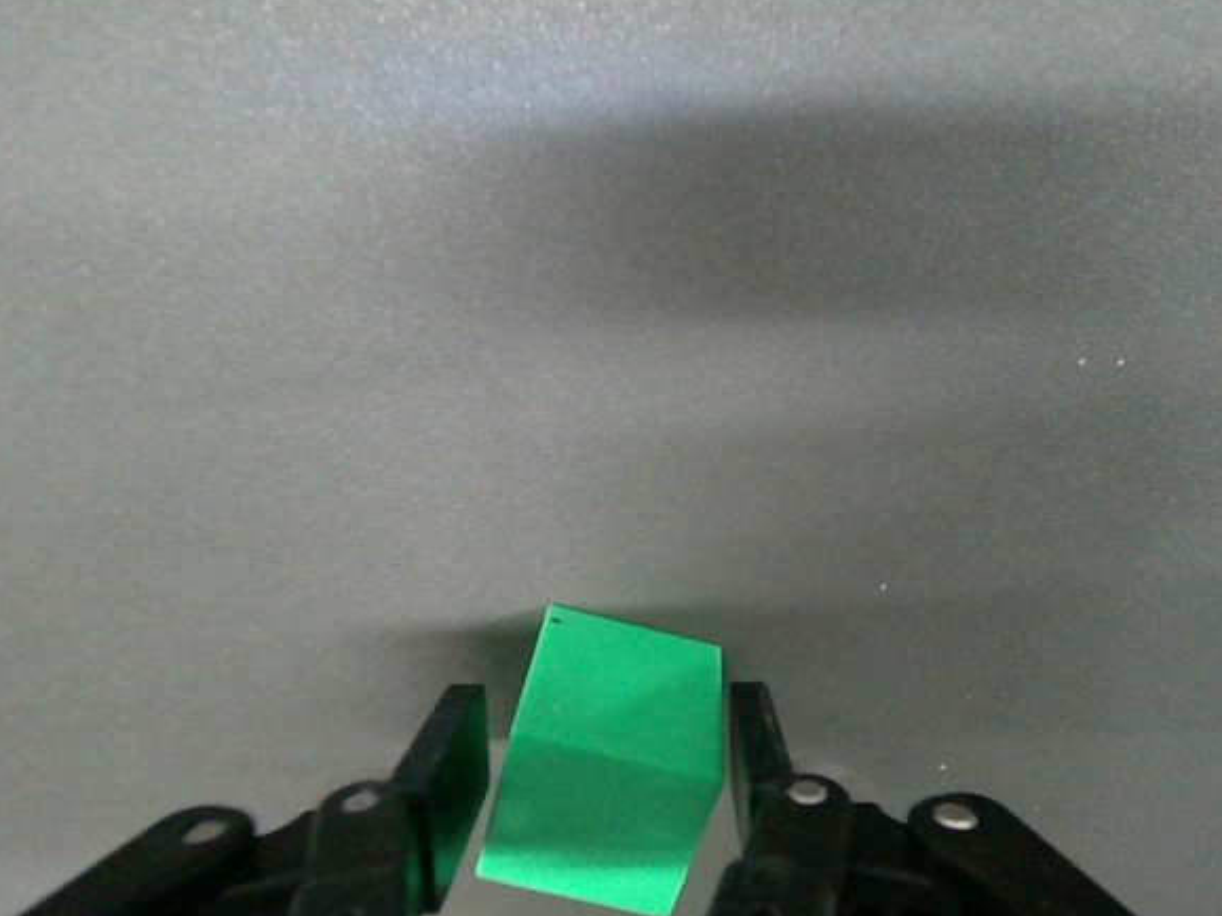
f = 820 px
Looking through the camera, the green cube is about 5 in away.
